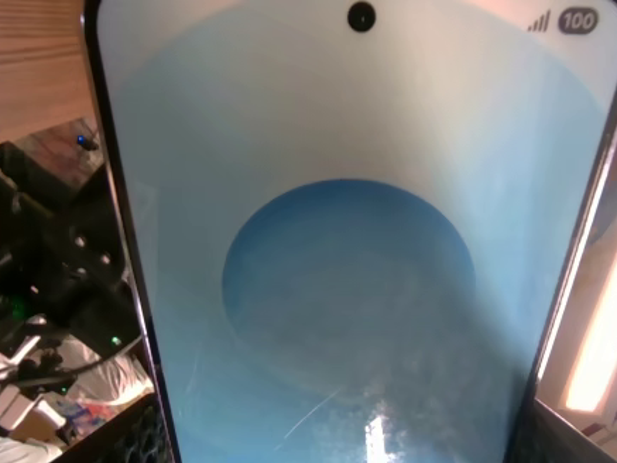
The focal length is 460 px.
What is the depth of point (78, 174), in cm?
222.9
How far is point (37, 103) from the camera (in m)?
0.613
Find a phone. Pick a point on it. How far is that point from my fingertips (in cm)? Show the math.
Where the fingertips would meet: at (336, 417), depth: about 9.5 cm
Phone: at (360, 143), depth: about 6.5 cm
Forward = object depth - fingertip depth = 6.5 - 9.5 = -3.0 cm
Right of the fingertips: about 0.4 cm
Down from the fingertips: about -5.0 cm
Straight-line distance = sqrt(forward^2 + right^2 + down^2) = sqrt((-3.0)^2 + 0.4^2 + (-5.0)^2) = 5.8 cm
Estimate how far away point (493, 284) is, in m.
0.074
